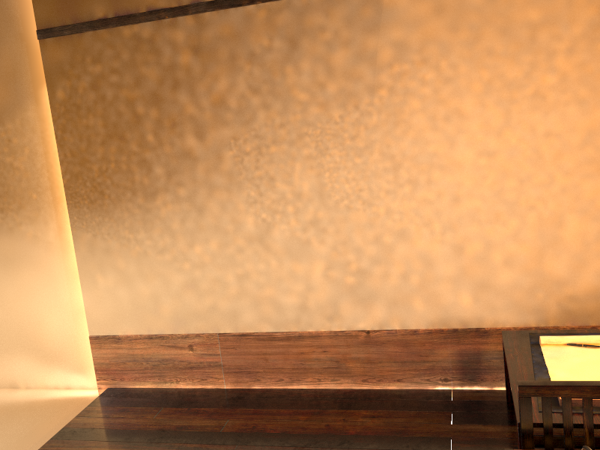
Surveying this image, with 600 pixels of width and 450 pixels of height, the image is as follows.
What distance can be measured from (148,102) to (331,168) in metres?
1.03

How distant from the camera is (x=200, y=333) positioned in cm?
366

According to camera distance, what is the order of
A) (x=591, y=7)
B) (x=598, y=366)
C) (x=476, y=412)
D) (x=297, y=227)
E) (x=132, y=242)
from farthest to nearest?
(x=132, y=242), (x=297, y=227), (x=476, y=412), (x=591, y=7), (x=598, y=366)

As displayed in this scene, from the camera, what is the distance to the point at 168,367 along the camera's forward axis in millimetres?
3743

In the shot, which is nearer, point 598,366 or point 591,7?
point 598,366

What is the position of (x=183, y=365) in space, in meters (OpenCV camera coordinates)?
(-0.65, 0.78, 3.72)

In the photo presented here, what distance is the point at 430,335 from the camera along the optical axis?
336 cm

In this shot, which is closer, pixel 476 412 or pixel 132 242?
pixel 476 412

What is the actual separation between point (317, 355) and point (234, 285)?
57 centimetres

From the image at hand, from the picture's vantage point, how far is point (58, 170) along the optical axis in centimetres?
372

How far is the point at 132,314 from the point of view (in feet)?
12.3

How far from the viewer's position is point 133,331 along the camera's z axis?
376 cm

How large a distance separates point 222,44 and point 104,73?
0.68m

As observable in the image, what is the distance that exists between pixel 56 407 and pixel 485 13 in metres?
3.09

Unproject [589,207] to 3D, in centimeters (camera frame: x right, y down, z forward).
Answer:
(132, -8, 307)

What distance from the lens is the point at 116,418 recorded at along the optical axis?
3460mm

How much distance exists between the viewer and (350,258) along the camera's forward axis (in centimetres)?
338

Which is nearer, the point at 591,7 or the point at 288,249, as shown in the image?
the point at 591,7

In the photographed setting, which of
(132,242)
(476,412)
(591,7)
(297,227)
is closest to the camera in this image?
(591,7)

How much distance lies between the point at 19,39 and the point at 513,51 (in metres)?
2.60

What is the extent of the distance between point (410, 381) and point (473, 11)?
1.83 meters

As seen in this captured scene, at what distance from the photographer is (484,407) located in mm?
3169

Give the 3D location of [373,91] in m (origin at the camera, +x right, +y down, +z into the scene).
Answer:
(0.35, -0.64, 3.18)
